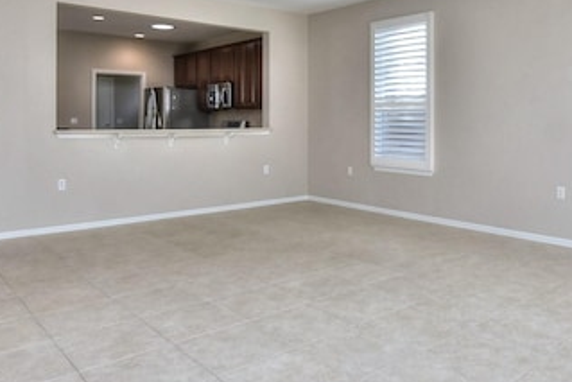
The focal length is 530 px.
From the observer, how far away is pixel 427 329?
2.97 metres

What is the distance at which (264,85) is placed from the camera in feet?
23.5

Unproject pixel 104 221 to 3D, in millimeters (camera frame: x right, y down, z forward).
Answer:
(-1933, 301, 5989)

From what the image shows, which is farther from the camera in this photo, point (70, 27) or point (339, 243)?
point (70, 27)

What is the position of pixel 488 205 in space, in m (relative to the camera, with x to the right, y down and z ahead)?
(2.08, 0.14, 5.28)

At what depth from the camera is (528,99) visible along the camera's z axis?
4.82m

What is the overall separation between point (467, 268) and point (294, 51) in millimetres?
4254

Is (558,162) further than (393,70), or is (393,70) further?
(393,70)

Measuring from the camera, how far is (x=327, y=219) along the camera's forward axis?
6.13 meters

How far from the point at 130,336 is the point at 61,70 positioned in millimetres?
6775

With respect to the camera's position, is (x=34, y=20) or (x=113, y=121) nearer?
(x=34, y=20)

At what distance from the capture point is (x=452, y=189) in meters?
5.61

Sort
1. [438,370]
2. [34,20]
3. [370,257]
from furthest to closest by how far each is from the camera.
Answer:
[34,20], [370,257], [438,370]

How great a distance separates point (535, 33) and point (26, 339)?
183 inches

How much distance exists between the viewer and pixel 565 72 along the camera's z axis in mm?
4497

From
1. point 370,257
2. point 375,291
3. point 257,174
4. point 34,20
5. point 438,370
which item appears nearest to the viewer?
point 438,370

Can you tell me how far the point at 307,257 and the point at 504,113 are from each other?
7.98 feet

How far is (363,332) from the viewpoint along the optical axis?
2946 millimetres

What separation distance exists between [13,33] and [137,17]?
5.43 feet

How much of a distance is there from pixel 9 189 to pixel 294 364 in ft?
13.0

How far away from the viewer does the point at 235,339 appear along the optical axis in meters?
2.91

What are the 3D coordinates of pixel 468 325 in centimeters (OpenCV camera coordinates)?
(104, 75, 300)

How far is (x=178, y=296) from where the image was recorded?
3622 mm
